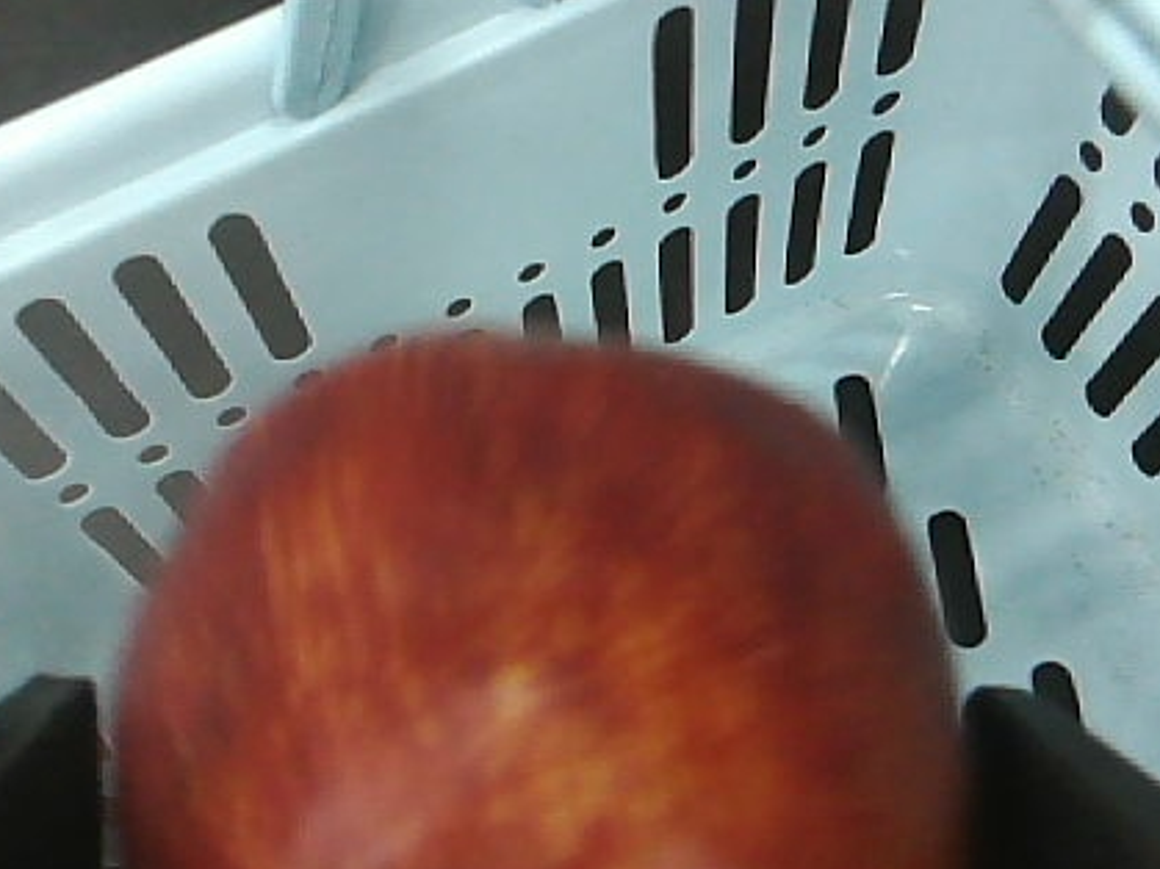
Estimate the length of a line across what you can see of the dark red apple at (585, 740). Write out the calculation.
Physical size ~ 6.4 cm
Edges: (117, 740), (959, 740)
Size in pixels = 959 - 117 = 842 px
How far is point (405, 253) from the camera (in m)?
0.228
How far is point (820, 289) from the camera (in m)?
0.319
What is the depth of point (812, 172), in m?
0.282
